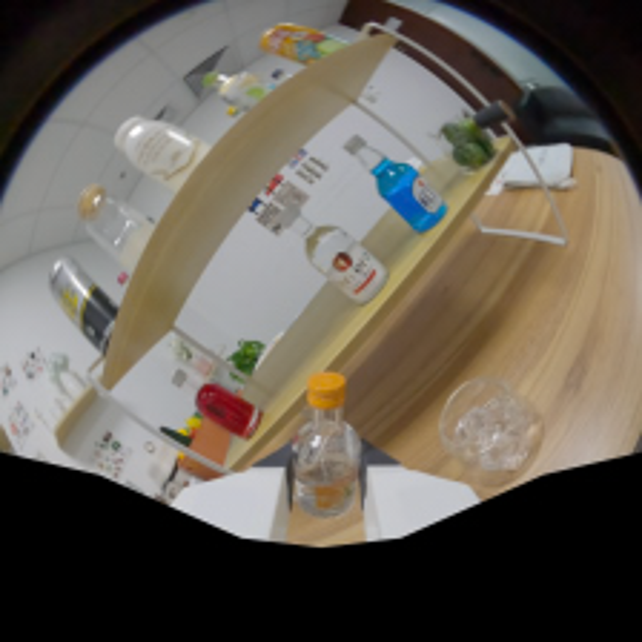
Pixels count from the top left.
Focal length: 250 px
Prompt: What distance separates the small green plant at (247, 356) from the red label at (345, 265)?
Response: about 133.8 centimeters

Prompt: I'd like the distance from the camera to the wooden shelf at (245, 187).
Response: about 24.1 centimeters

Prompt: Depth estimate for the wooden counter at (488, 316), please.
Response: about 26.9 centimeters

